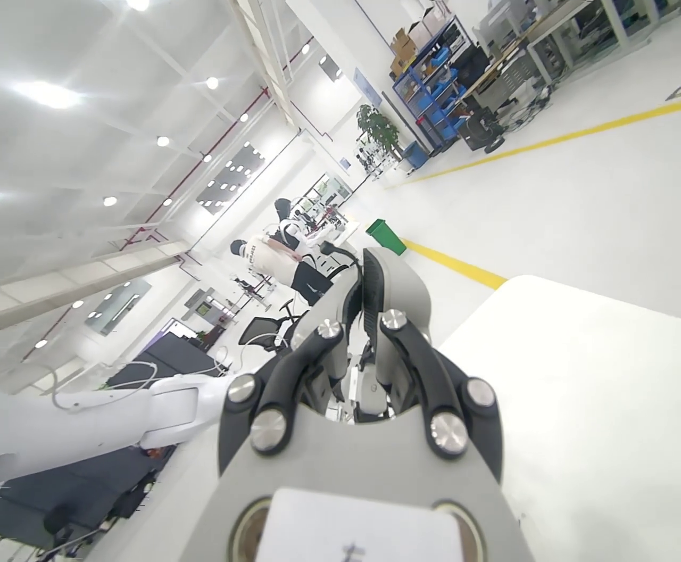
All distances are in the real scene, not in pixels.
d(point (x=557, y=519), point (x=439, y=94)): 17 ft
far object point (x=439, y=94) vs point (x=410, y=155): Point (x=410, y=155)
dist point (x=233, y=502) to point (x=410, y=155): 19 ft
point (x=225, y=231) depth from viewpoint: 22 ft
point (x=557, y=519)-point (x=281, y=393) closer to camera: Point (x=281, y=393)
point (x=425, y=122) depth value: 15 ft
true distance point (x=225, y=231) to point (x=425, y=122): 19 ft
